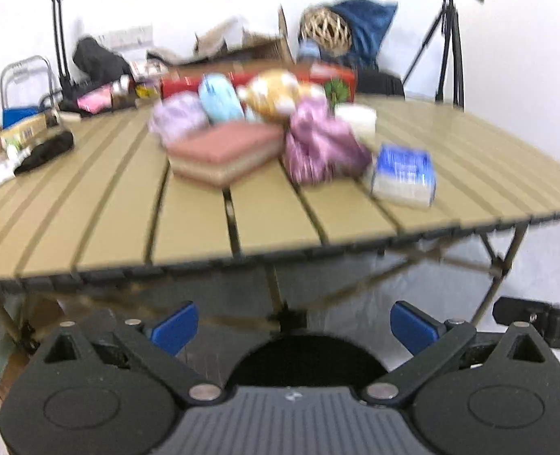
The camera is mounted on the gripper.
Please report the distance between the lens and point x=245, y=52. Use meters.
0.707m
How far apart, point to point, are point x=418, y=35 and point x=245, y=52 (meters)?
0.977m
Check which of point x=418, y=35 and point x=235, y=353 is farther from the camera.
Point x=418, y=35
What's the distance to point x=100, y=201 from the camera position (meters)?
0.251m
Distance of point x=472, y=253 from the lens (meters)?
0.940m
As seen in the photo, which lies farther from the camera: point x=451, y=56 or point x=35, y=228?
Point x=451, y=56
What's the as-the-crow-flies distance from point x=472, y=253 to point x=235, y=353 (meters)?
0.876m
